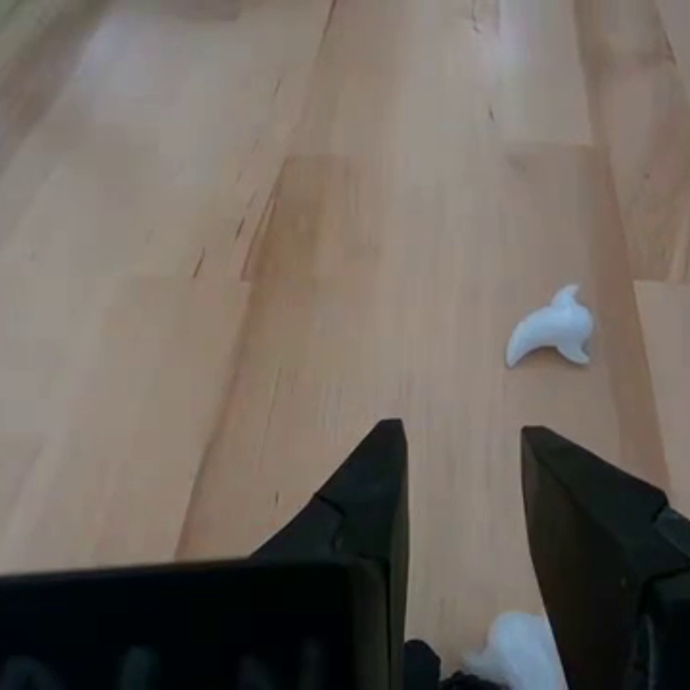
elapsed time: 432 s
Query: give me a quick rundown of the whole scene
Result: Wrist view looking down at a light wood plank surface, with two dark gripper jaws coming in from the bottom. A small white curved piece lies on the wood to the right, and another white object is partly visible at the bottom edge between the jaws. A dark block fills the lower left corner.
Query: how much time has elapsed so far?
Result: 432 s
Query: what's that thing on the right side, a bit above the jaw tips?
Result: It's a small white curved piece with a pointed end and a couple of little prongs, a bit like a tiny whale or ghost figure.
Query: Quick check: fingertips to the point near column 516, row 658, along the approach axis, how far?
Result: about 17 millimeters
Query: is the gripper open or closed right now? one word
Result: Open
